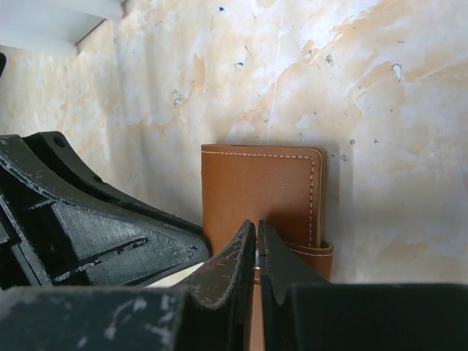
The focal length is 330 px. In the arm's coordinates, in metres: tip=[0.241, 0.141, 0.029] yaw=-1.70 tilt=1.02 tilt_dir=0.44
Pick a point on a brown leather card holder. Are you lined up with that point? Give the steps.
Brown leather card holder: at (263, 183)
Going straight down, the gripper lands at: (285, 220)
Offset right in the picture ≈ -0.003 m
Offset up in the picture ≈ 0.019 m
Picture right, in the arm's axes = (cos(yaw), sin(yaw)) = (cos(-1.70), sin(-1.70)) = (-0.129, -0.992)
Picture up, in the arm's axes = (-sin(yaw), cos(yaw)) = (0.992, -0.129)
Move = offset right × picture right + offset up × picture up = -0.003 × (-0.129, -0.992) + 0.019 × (0.992, -0.129) = (0.019, 0.001) m
Goal = tip + move = (0.241, 0.141) + (0.019, 0.001) = (0.260, 0.142) m
Length of the move = √(0.019² + 0.001²) = 0.019 m
Lined up (within 0.02 m)? 0.019 < 0.02, so yes
